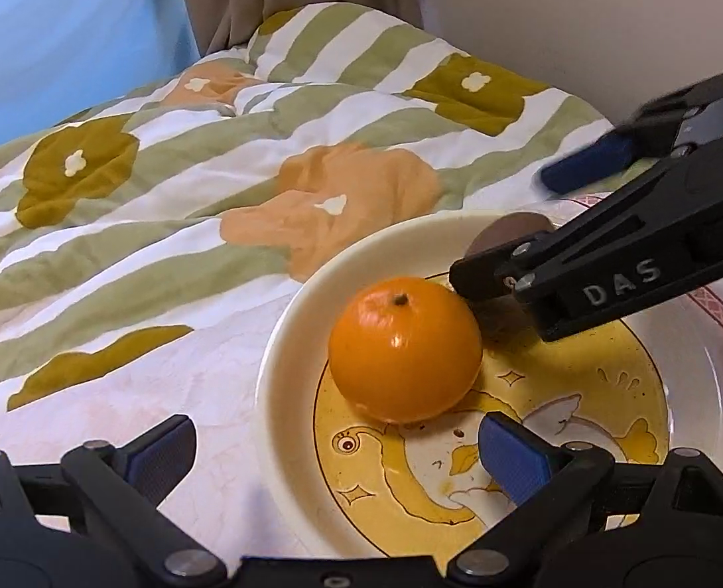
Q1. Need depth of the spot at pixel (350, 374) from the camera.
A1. 188 millimetres

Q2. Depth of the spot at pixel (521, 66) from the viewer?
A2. 1043 millimetres

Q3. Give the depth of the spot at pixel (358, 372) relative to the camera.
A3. 185 millimetres

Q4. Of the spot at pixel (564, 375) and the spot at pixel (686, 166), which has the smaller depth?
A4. the spot at pixel (686, 166)

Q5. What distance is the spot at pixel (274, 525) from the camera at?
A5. 184 millimetres

